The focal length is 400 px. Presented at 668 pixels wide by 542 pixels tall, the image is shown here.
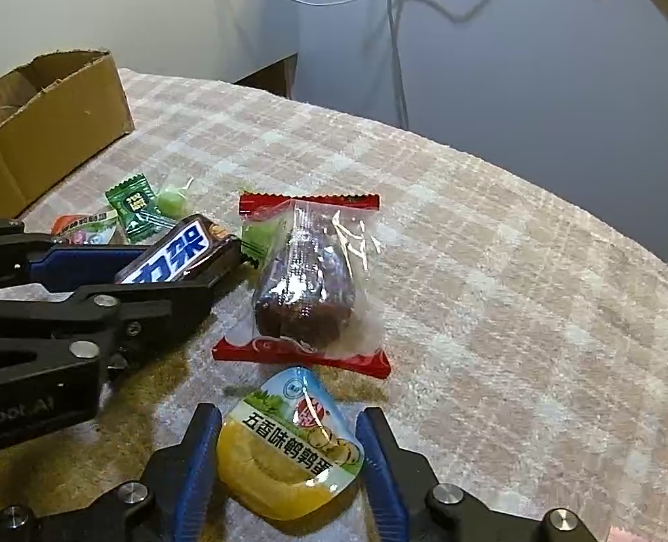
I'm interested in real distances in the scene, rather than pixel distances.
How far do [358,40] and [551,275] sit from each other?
1.954 ft

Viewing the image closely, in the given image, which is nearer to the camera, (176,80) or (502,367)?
(502,367)

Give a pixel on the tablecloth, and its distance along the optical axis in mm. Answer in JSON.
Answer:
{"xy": [544, 320], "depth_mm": 153}

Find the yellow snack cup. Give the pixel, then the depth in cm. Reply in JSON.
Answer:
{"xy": [290, 462], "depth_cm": 10.2}

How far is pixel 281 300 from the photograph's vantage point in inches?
4.82

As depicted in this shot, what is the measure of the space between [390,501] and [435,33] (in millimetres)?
632

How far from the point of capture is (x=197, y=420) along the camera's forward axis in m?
0.102

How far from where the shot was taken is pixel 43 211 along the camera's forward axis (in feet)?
0.656

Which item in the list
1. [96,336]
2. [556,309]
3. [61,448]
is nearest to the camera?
[96,336]

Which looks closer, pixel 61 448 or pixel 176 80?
pixel 61 448

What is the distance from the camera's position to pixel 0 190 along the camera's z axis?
0.579 feet

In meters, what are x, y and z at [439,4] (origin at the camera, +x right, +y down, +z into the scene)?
(0.168, -0.398, 0.490)

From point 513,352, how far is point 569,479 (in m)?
0.054

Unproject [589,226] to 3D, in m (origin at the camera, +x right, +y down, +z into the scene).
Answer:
(0.145, -0.029, 0.194)

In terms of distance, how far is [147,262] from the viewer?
0.143 m

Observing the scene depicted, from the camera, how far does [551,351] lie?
0.143 metres

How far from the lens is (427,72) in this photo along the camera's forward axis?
0.582 metres

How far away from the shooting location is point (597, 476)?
110 mm
